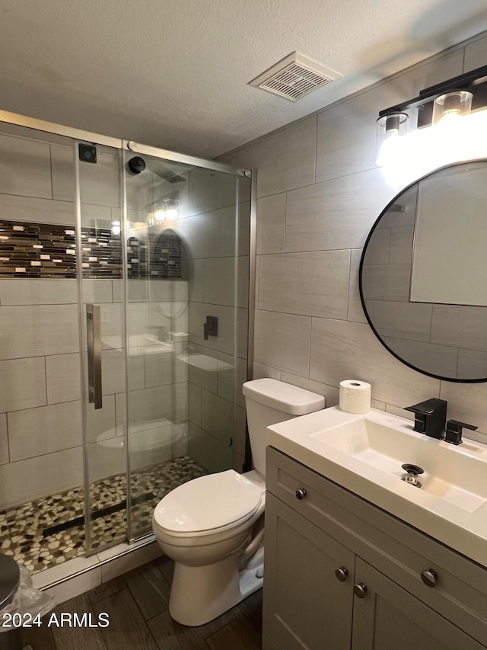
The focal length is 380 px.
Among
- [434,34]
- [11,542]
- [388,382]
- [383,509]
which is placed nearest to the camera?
[383,509]

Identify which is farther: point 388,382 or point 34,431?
point 34,431

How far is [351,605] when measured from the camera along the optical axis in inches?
42.7

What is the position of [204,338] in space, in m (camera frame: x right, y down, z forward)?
(-0.25, 0.09, 2.39)

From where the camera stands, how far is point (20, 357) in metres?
2.26

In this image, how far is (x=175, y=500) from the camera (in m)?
1.63

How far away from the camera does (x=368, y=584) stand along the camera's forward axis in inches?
40.7

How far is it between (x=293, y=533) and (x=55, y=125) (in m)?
1.80

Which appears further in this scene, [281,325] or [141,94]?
[281,325]

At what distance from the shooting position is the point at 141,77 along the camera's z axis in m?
1.50

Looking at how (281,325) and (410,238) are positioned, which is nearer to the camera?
(410,238)

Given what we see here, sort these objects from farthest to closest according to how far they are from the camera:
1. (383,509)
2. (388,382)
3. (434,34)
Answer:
(388,382)
(434,34)
(383,509)

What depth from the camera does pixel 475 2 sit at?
1069 millimetres

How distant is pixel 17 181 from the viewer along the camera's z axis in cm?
214

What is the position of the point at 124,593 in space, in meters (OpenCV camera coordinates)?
(-0.56, 1.26, 1.76)

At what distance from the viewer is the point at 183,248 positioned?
7.27 ft

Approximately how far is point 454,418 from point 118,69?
1.81 meters

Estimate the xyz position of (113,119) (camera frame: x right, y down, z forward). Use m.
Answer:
(-0.66, -1.05, 1.92)

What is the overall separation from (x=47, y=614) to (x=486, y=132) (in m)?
2.54

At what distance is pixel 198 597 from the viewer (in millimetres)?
1606

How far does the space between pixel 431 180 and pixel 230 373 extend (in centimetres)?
153

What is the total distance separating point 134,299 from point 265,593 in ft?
4.71

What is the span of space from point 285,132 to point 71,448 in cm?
232
